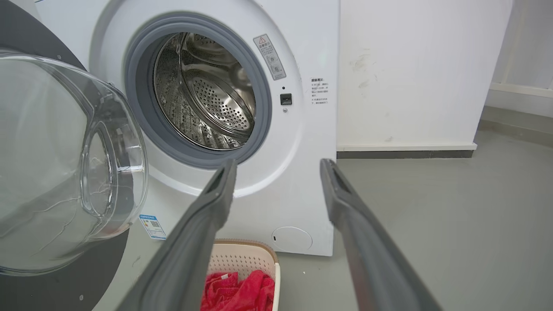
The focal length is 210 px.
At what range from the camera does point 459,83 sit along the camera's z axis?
0.843 m

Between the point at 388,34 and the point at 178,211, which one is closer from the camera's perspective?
the point at 178,211

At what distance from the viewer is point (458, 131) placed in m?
0.929

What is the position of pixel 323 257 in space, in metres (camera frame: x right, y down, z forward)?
(0.150, 0.312, 0.645)

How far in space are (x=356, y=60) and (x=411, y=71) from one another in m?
0.225

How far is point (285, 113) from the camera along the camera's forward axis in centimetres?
44.1

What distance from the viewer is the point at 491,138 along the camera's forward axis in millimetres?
1112

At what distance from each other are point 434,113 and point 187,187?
1.026 m

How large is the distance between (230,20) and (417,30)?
0.783 meters

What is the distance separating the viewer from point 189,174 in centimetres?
57.2

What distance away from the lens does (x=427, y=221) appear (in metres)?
0.708

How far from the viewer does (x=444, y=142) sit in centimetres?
96.3

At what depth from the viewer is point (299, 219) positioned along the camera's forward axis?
1.827 feet

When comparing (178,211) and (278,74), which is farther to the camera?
(178,211)

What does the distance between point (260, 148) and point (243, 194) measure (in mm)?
135

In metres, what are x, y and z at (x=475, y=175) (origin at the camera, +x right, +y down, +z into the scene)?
(0.848, 0.090, 0.870)

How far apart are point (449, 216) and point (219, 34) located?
0.886 m

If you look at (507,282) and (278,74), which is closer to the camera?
(278,74)

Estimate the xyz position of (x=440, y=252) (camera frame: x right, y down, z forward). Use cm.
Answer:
(48.9, 28.8, 60.8)

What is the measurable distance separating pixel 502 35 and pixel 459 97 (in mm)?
252

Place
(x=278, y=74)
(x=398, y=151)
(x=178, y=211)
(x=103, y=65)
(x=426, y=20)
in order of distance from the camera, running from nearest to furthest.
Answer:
1. (x=278, y=74)
2. (x=103, y=65)
3. (x=178, y=211)
4. (x=426, y=20)
5. (x=398, y=151)

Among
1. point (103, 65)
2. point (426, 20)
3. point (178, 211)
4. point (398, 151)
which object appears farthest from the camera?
point (398, 151)

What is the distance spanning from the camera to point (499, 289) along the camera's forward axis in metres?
0.496
